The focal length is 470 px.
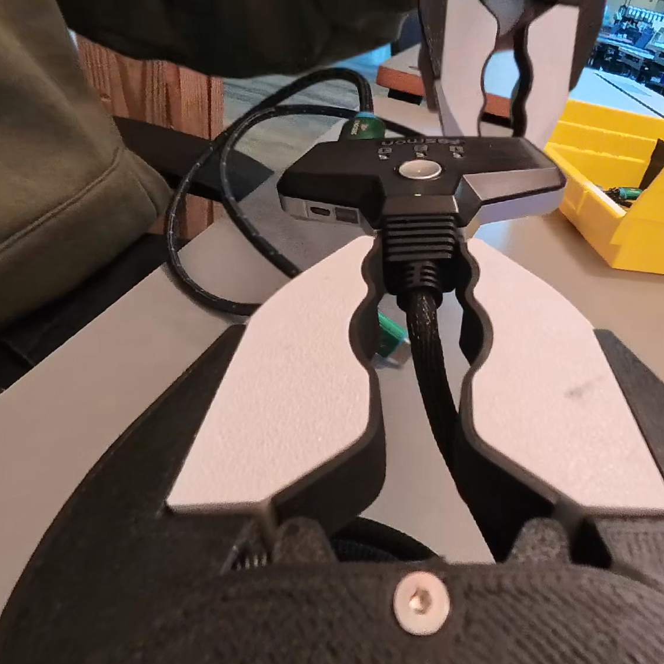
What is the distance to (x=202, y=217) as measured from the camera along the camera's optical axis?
98.4cm

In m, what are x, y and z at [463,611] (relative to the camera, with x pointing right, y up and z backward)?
(0.014, -0.029, -0.052)

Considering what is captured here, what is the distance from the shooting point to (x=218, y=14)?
0.336 metres

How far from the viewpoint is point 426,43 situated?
22.1 centimetres

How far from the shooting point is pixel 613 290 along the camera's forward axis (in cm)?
34.9

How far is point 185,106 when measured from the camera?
2.817 feet

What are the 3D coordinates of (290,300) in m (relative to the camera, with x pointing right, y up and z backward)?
(-0.008, 0.008, -0.105)

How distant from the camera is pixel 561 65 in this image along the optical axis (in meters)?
0.212

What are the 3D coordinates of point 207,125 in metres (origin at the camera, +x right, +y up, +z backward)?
(-0.235, 0.411, -0.938)

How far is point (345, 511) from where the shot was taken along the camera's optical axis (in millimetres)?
79

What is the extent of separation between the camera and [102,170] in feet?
1.023

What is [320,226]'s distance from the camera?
0.370 meters
